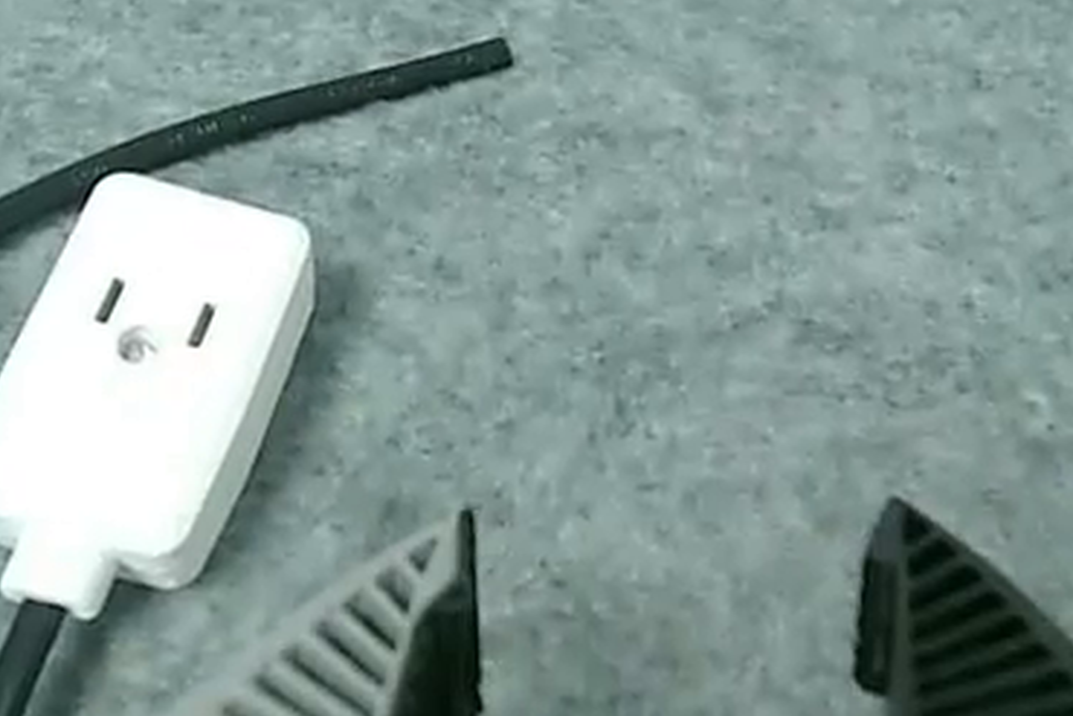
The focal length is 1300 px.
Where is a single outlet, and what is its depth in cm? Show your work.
Location: (137, 386)
Edges: (74, 543), (216, 201)
Size in pixels = √((216 - 74)² + (543 - 201)²) = 370 px
Actual size ≈ 4.7 cm
Distance from the camera = focal length × actual size / size in pixels = 1300 × 4.7 / 370 = 16.5 cm
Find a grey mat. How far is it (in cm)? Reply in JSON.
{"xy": [999, 65], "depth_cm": 24.0}
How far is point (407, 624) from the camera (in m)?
0.103
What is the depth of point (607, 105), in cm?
21.9
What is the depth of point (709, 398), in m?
0.194
